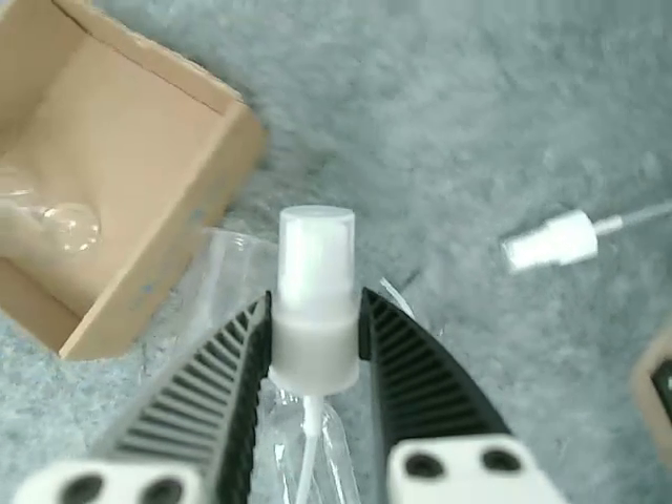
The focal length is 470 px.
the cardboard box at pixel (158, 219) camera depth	264 mm.
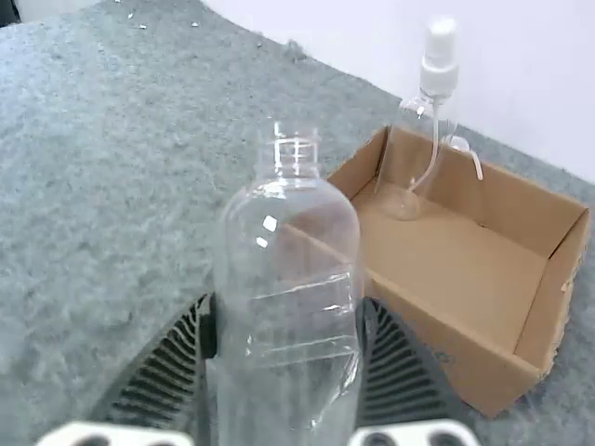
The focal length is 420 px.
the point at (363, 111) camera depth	487 mm.
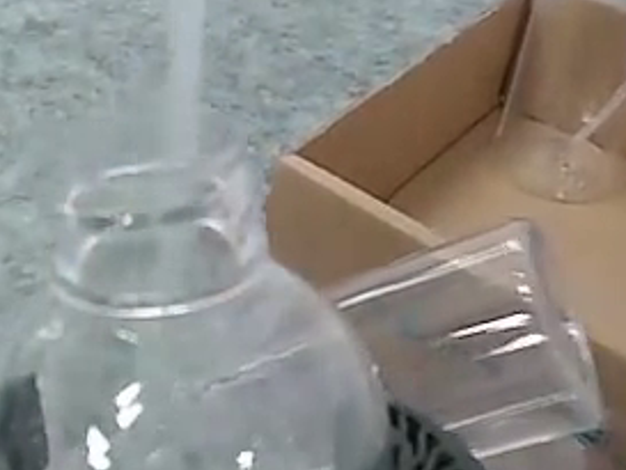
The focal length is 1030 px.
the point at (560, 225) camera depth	423 mm.
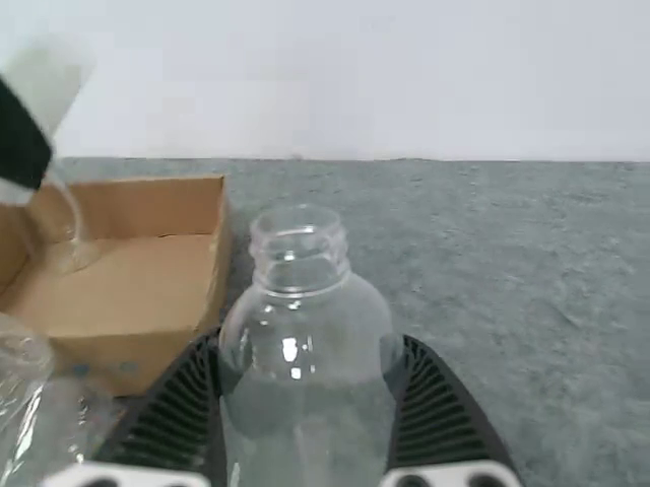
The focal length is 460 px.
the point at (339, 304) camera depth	106 mm.
